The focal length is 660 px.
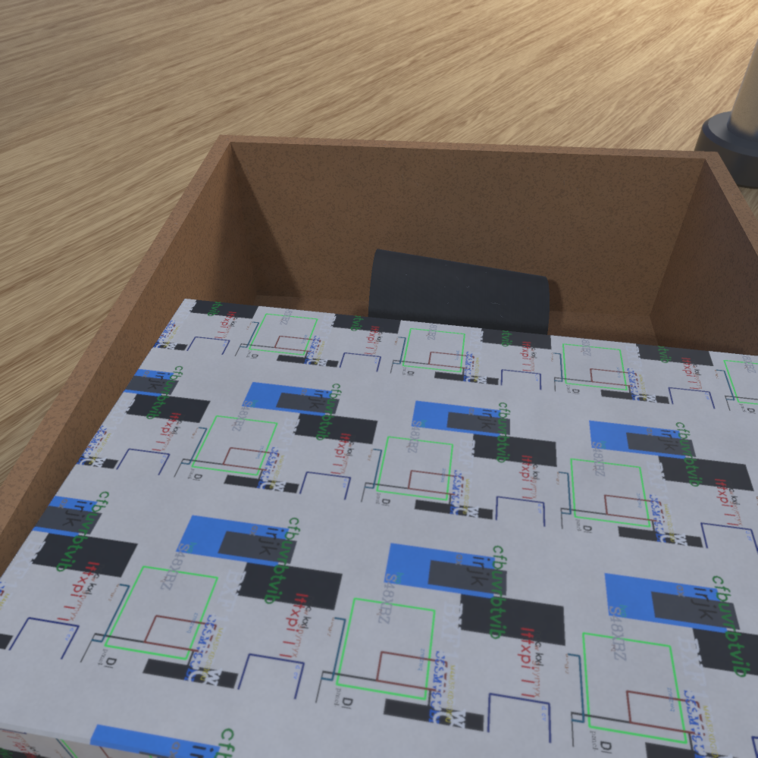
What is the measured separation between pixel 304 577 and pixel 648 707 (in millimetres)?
85

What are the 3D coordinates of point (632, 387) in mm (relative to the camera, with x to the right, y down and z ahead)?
(86, 3, 224)

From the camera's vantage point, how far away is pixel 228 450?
203 millimetres

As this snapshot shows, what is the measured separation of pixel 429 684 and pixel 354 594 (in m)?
0.03

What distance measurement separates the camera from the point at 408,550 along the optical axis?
0.579ft

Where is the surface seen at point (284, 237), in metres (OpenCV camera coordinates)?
(-0.064, -0.096, 0.451)

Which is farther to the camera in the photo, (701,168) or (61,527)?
(701,168)

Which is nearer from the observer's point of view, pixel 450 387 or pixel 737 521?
pixel 737 521

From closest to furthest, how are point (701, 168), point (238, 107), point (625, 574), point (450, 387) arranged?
1. point (625, 574)
2. point (450, 387)
3. point (701, 168)
4. point (238, 107)

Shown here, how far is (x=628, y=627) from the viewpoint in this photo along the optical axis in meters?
0.16

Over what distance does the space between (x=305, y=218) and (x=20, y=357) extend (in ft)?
0.70

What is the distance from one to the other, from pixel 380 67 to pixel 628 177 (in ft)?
1.72

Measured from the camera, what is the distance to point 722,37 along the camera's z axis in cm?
88.8

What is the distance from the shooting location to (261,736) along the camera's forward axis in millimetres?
142

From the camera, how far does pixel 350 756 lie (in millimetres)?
139

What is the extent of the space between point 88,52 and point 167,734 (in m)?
0.95

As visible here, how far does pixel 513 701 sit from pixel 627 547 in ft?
0.18

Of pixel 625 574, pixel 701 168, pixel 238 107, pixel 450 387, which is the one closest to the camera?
pixel 625 574

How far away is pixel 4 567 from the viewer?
0.21m

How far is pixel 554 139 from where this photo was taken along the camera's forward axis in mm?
673

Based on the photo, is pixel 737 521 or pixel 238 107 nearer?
pixel 737 521

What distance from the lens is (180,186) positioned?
2.006 feet

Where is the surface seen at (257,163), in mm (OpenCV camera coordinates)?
(-76, -135, 414)
